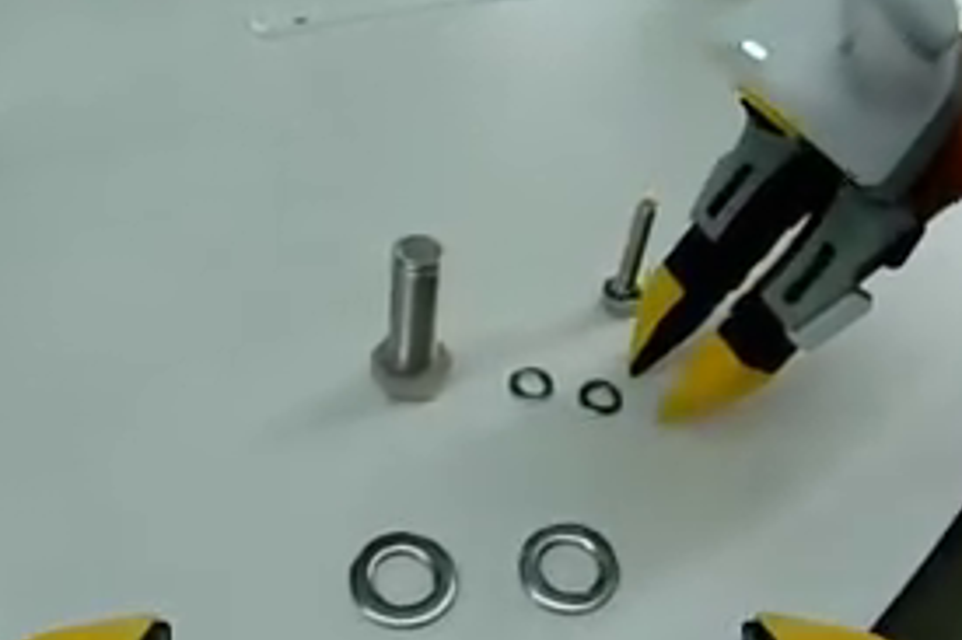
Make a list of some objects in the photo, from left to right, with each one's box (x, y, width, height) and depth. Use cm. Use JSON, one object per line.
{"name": "metal washer", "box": [350, 532, 108, 98], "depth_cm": 25.0}
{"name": "large metal bolt", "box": [371, 234, 80, 168], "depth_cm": 29.5}
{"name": "small metal bolt", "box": [602, 196, 56, 122], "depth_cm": 34.5}

